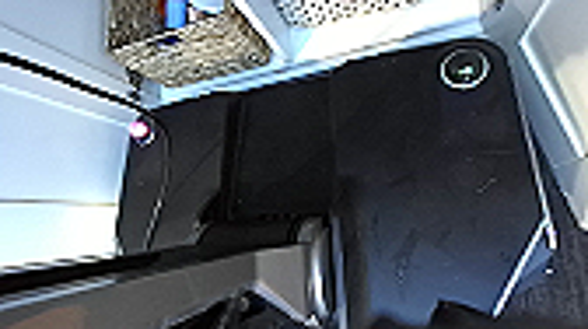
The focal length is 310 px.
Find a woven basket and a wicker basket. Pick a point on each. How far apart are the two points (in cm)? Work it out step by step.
Woven basket: at (323, 15), depth ≈ 66.5 cm
Wicker basket: at (215, 47), depth ≈ 64.7 cm
Offset in the image plane ≈ 24.5 cm
Depth offset = 66.5 - 64.7 = 1.8 cm
Distance = √(offset in the image plane² + depth offset²) = √(24.5² + 1.8²) = 24.6 cm
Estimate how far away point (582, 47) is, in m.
0.35
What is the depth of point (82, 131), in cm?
63.3
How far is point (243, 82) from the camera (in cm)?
77.1
